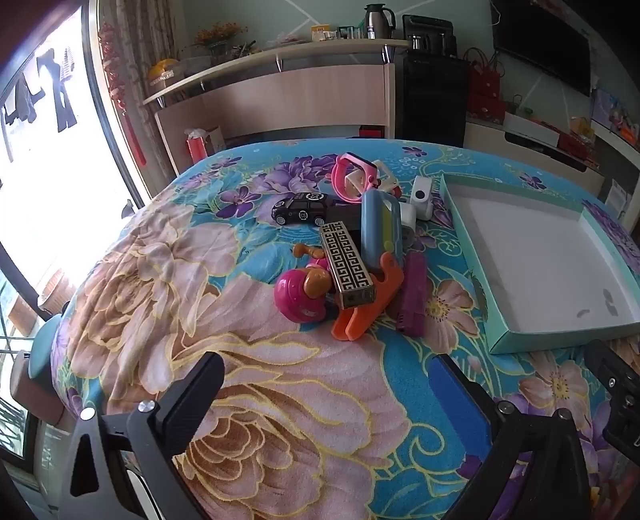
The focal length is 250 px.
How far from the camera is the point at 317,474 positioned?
11.2 cm

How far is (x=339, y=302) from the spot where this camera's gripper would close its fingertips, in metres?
0.029

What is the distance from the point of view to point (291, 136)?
1.549 m

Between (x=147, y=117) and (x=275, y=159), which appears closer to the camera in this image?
(x=275, y=159)

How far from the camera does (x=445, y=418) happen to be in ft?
0.404

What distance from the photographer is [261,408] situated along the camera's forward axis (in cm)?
14.2

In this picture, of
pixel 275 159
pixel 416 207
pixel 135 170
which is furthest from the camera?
pixel 135 170

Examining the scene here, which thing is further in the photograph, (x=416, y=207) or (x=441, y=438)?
(x=416, y=207)

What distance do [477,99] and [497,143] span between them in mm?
309

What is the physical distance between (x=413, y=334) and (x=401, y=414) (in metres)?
0.057

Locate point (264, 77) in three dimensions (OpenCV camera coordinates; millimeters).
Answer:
(-370, -1251, 1078)

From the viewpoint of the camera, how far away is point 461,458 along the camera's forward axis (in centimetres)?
10.3

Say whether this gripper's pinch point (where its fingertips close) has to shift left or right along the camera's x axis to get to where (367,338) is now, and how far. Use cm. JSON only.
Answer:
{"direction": "right", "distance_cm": 3.0}

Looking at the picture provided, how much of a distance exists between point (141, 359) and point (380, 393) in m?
0.203

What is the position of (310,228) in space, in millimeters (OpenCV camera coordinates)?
(-15, -58, 260)

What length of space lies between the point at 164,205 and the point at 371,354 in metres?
0.380

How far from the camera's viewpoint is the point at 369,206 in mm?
190

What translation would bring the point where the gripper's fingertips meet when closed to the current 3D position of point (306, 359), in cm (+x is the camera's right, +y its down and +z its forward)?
(-1.2, 1.8, 3.2)

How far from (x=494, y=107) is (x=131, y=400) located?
6.090 feet

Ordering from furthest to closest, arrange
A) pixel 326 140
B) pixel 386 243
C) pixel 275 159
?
pixel 326 140 > pixel 275 159 > pixel 386 243

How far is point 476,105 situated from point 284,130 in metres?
1.323

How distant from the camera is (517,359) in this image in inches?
5.41

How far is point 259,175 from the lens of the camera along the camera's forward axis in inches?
14.41

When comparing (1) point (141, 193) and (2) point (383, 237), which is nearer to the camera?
(2) point (383, 237)

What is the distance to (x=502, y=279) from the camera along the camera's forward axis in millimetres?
186

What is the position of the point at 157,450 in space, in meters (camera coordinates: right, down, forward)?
(-0.044, 0.044, 0.041)

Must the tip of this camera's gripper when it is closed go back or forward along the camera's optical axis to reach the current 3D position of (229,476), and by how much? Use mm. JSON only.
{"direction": "back", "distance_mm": 20}
